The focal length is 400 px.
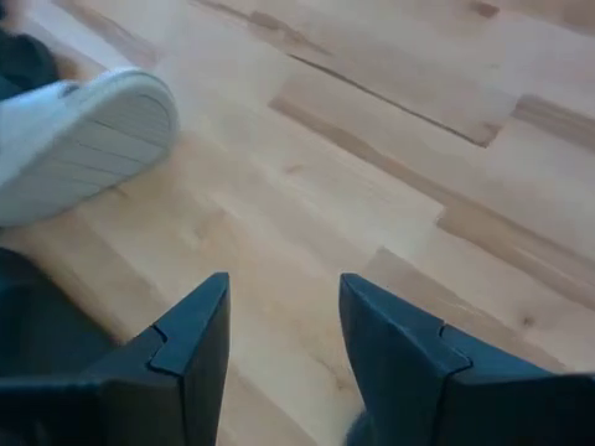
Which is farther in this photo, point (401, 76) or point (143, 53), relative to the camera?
point (143, 53)

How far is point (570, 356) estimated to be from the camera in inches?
9.43

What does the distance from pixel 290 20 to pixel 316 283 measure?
212 mm

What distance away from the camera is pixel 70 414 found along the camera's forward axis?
3.2 cm

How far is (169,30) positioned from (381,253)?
28.3 cm

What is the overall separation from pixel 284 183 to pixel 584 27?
0.687 ft

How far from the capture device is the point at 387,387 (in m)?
0.08

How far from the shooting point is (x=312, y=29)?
1.049 ft

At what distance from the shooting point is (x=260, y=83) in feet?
1.08

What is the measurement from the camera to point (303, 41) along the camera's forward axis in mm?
321

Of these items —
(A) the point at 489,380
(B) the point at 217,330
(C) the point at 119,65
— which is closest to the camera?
(A) the point at 489,380

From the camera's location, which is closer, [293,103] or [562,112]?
[562,112]

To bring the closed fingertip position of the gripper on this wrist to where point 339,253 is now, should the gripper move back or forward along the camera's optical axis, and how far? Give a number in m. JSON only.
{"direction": "forward", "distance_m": 0.178}

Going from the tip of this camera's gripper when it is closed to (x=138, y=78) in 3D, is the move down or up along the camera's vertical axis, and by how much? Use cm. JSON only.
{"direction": "up", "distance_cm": 11.7}

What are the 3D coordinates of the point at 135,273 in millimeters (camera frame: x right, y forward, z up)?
(-142, 341, -44)

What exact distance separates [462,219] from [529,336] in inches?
3.01

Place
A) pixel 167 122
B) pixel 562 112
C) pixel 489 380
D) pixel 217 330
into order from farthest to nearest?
pixel 167 122, pixel 562 112, pixel 217 330, pixel 489 380

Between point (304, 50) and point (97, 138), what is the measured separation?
17.3 centimetres

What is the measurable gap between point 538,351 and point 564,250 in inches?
2.35

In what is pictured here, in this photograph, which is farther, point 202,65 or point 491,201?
point 202,65

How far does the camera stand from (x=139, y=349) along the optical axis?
6.1 centimetres

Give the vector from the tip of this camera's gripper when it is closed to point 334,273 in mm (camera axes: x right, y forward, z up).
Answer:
(26, 177, -17)

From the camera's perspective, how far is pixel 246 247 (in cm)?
31.1

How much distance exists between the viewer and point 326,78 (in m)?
0.31

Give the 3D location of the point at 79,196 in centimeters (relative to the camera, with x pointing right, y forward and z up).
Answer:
(-20.0, 35.1, 2.5)

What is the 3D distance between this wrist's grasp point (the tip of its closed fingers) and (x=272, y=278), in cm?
19.3

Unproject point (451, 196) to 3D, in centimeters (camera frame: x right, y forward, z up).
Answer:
(9.8, 27.1, 1.7)
